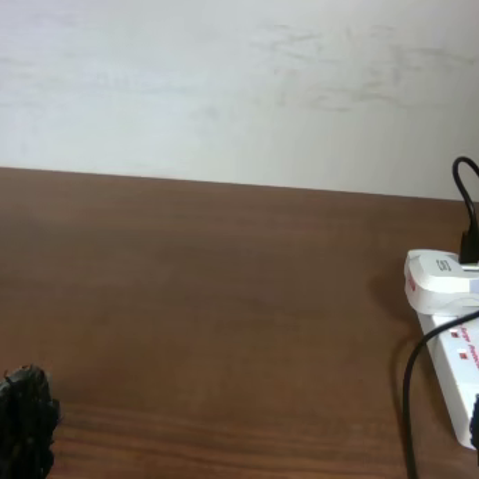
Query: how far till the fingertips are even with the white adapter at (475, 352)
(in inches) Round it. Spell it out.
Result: Seven inches.
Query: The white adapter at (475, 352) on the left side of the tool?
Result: Nope.
